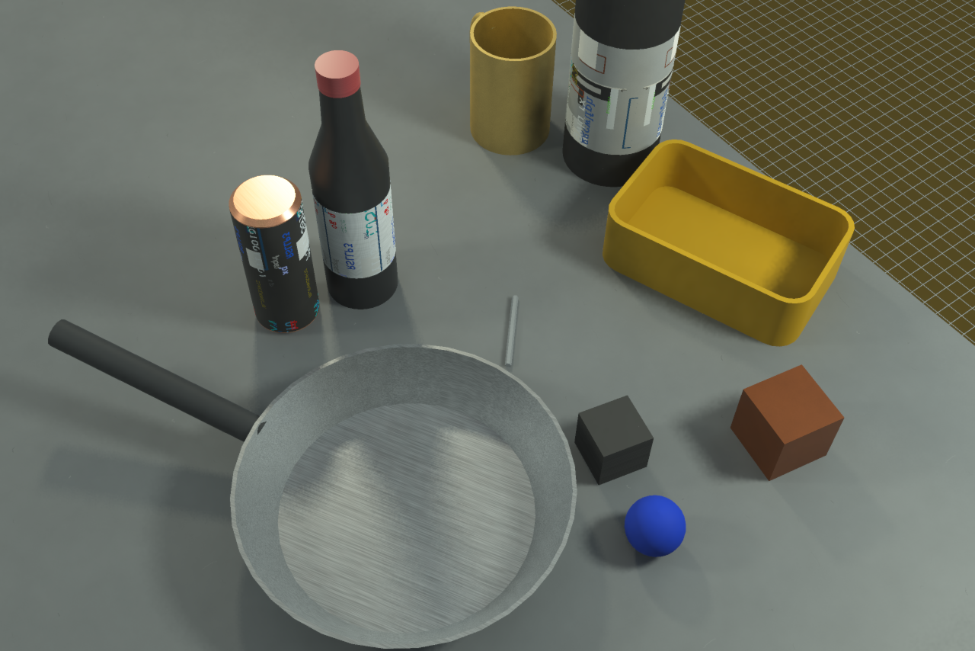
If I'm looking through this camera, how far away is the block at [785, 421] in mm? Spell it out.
Eight hundred one millimetres
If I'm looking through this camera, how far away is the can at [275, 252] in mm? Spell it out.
Eight hundred twenty-nine millimetres
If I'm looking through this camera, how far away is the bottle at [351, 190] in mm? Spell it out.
Eight hundred seventeen millimetres
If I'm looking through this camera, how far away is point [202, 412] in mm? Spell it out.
Eight hundred six millimetres
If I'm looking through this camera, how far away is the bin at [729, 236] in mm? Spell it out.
Nine hundred seventy-seven millimetres
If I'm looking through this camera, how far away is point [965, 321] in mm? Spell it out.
One thousand nine hundred one millimetres
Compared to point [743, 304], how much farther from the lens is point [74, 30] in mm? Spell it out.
Two hundred fifty-four millimetres
